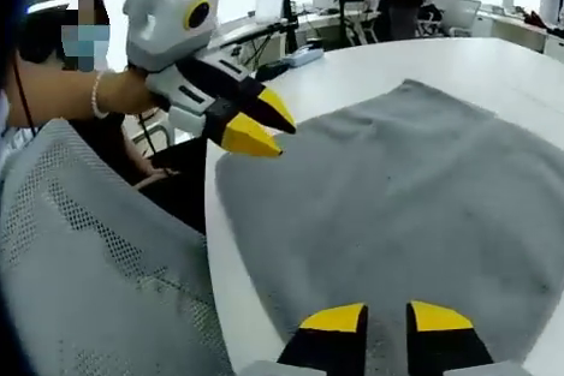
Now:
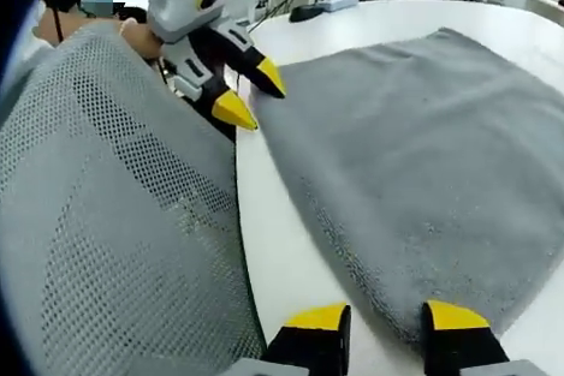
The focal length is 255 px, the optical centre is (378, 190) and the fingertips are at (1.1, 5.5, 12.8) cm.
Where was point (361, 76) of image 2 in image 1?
[323, 154]
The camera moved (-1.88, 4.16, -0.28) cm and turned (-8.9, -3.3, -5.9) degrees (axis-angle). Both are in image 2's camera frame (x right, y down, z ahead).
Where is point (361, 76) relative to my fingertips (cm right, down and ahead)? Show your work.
In image 1: (323, 154)
Lens distortion: too large to triangulate
Depth: about 27.1 cm
Right of the camera: about -2.0 cm
Down from the camera: about -13.2 cm
From the fingertips = (right, down, depth) - fingertips = (-2.0, -13.2, 27.1) - (1.1, 5.5, 12.8) = (-3.1, -18.7, 14.3) cm
Is that point where the fingertips would close? no
